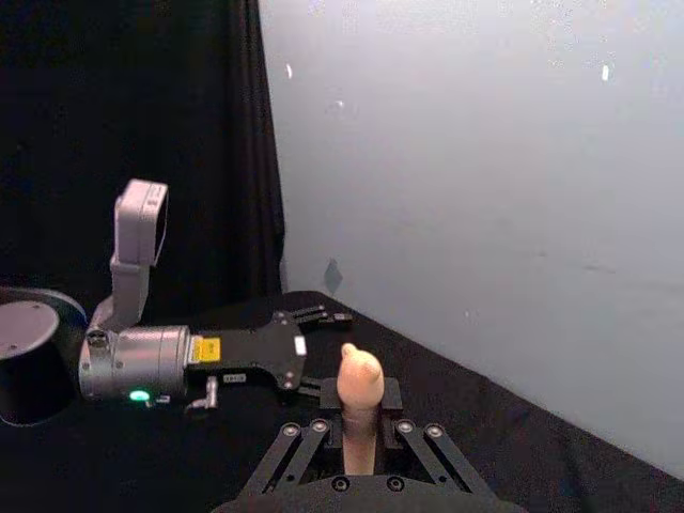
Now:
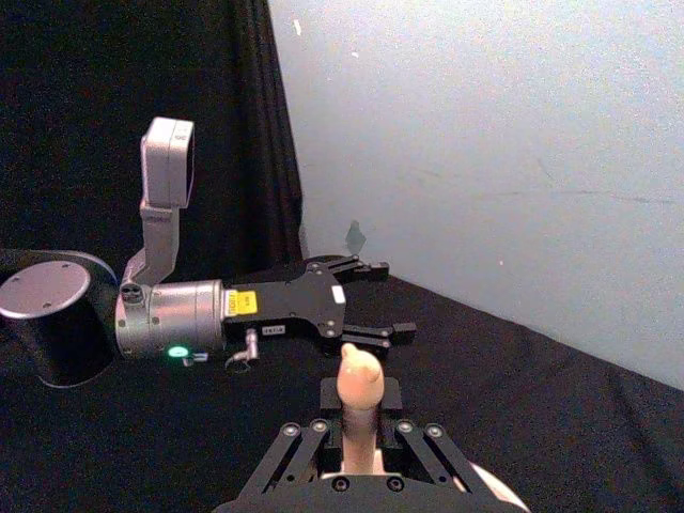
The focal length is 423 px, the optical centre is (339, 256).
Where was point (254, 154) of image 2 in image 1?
[240, 188]
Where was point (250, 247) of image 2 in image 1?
[231, 278]
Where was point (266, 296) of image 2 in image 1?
[230, 344]
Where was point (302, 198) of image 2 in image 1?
[285, 233]
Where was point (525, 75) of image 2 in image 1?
[492, 141]
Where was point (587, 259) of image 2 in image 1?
[544, 317]
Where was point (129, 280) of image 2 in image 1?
[96, 326]
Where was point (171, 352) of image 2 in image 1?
[132, 395]
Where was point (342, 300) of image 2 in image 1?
[303, 352]
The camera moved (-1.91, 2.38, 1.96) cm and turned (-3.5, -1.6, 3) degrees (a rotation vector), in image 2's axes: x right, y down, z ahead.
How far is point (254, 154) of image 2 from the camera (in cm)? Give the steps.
Match in image 1: (240, 188)
Lens distortion: small
With the camera's turn undone = (240, 188) rotated by (3.5, 1.6, -3) degrees = (247, 167)
Shift in y = 167 − 154 = 13 px
Pixels from centre = 167 − 256 = -89 px
Depth = (focal length × move down − pixels from centre × move ahead) / shift = (423 × 2.38 − (-89) × 1.96) / 13 = (1006.74 − (-174.44)) / 13 = 1181.18 / 13 = 90.9 cm
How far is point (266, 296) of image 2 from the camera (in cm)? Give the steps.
Match in image 1: (230, 344)
Lens distortion: small
With the camera's turn undone = (230, 344) rotated by (3.5, 1.6, -3) degrees = (248, 322)
Shift in y = 322 − 296 = 26 px
Pixels from centre = 322 − 256 = 66 px
Depth = (focal length × move down − pixels from centre × move ahead) / shift = (423 × 2.38 − 66 × 1.96) / 26 = (1006.74 − 129.36) / 26 = 877.38 / 26 = 33.7 cm
